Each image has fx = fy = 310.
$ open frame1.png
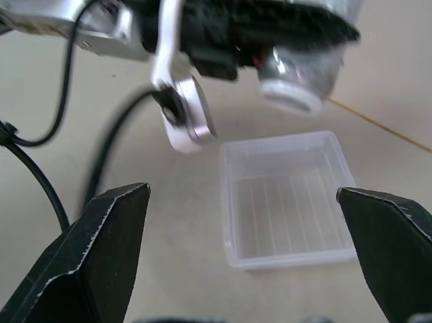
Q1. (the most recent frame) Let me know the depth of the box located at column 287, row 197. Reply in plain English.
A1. 27.8 cm.

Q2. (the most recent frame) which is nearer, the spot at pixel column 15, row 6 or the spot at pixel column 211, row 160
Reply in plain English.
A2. The spot at pixel column 15, row 6 is nearer.

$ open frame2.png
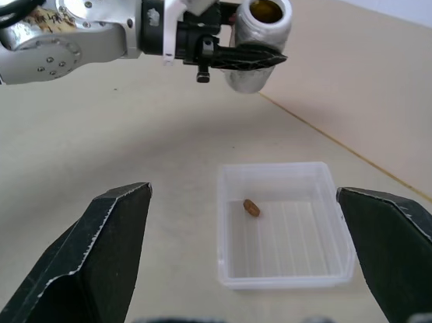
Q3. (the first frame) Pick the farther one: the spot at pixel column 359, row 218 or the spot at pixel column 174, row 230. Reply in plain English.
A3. The spot at pixel column 174, row 230.

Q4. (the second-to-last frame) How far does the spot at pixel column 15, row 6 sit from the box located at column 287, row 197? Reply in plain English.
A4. approx 25.5 cm

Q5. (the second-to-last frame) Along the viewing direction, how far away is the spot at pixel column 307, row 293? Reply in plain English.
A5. Estimated at 22.0 cm.

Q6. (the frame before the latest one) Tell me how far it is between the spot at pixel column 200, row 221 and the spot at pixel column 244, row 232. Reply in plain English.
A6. Roughly 4.0 cm in a straight line.

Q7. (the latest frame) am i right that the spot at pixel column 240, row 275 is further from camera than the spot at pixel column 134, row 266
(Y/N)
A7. Y

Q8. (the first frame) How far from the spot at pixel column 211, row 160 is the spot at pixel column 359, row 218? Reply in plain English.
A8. Looks like 23.1 cm.

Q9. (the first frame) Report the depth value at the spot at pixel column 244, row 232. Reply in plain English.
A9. It's roughly 26.1 cm from the lens.

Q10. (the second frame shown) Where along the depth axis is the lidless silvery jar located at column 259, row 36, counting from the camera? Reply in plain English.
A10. 26.6 cm from the camera.

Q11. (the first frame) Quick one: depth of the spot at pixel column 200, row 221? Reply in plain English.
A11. I'd estimate 27.3 cm.

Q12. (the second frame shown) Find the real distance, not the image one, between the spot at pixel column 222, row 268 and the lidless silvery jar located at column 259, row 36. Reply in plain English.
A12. It's about 20.0 cm.

